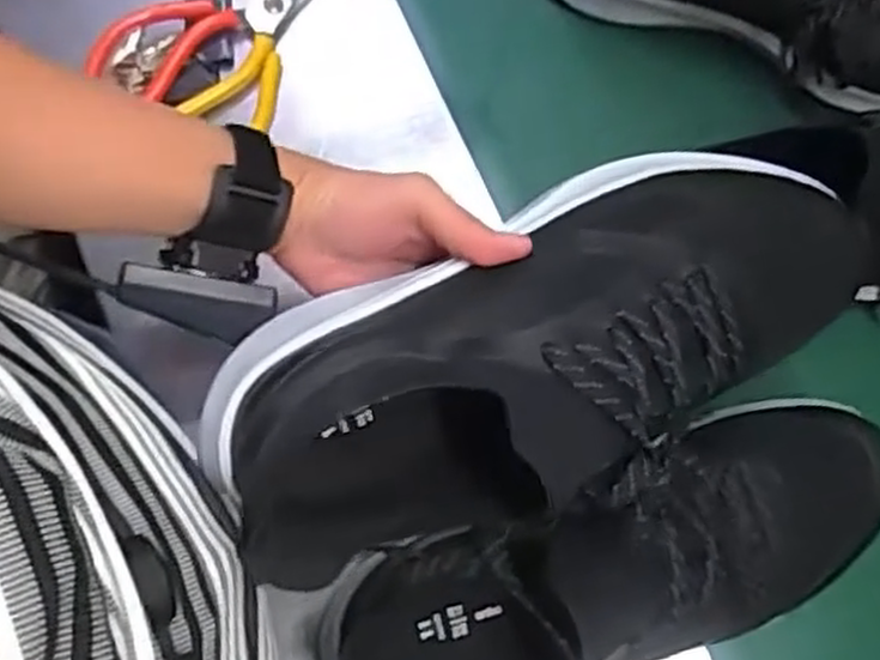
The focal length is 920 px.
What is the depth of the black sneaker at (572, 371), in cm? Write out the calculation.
Edge pixels: (226, 501), (853, 211)
True span parallel to the image plane ~ 29.0 cm
Span in the image = sqrt((853 - 226)**2 + (501 - 211)**2) = 691 px
Distance = focal length * true span / span in the image = 920 * 29.0 / 691 = 38.6 cm
